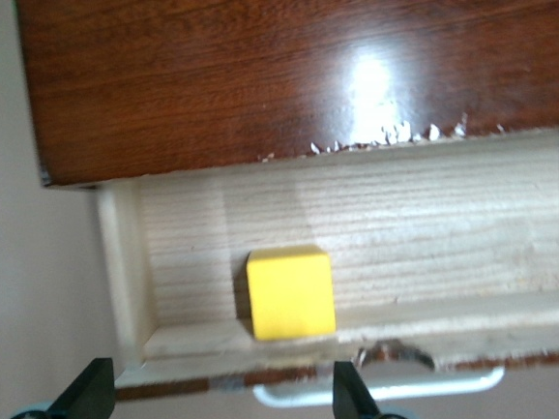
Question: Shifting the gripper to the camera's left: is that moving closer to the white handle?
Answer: no

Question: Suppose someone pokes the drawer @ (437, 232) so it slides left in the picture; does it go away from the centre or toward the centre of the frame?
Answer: toward the centre

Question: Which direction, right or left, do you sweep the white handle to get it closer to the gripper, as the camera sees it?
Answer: left

